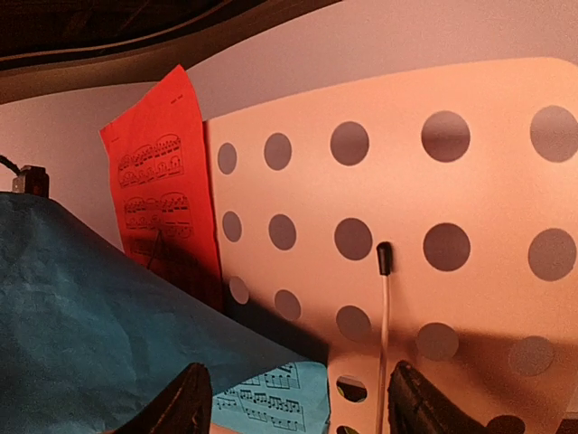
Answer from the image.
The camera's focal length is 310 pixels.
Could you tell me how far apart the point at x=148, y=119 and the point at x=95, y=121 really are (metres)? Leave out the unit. 0.589
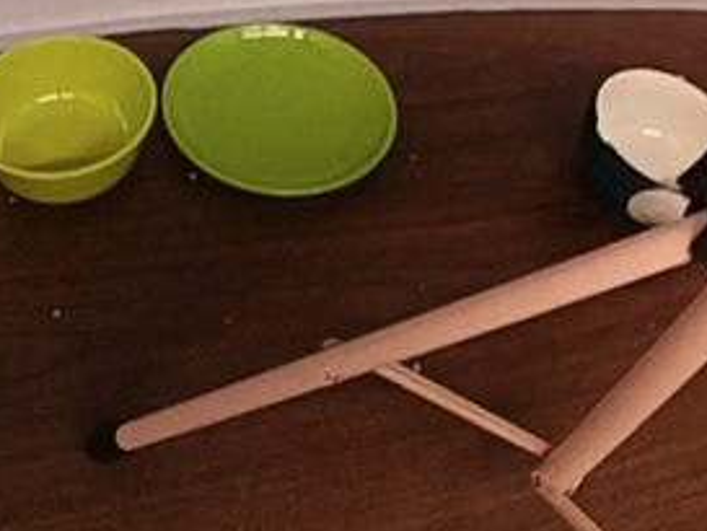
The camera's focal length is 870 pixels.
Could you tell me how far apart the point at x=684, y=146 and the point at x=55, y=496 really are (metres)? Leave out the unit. 0.458
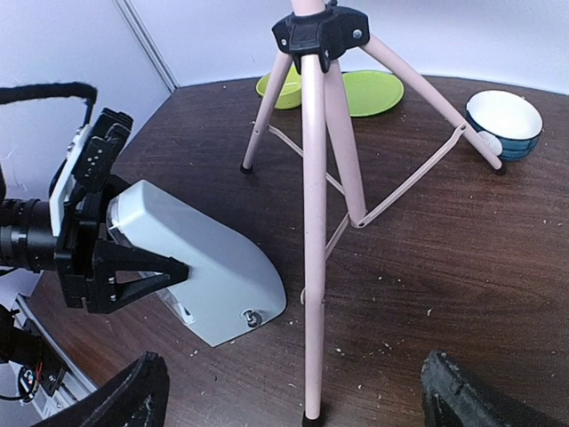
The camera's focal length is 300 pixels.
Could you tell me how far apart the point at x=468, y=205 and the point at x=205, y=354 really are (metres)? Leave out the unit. 0.369
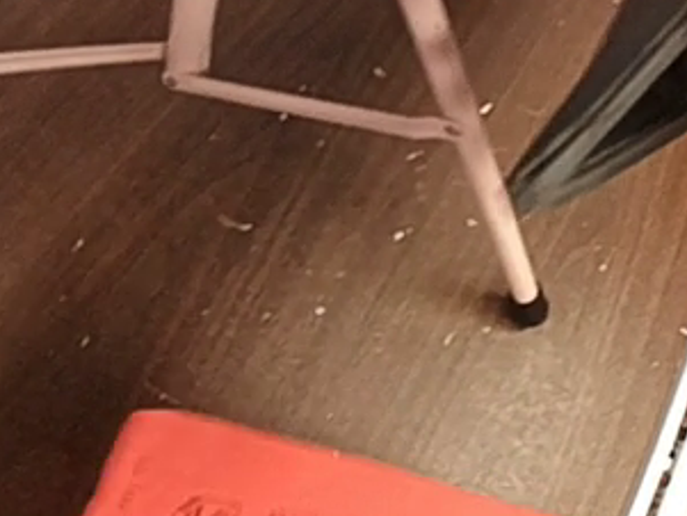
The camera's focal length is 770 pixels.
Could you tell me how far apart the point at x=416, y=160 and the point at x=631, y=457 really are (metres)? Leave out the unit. 0.208
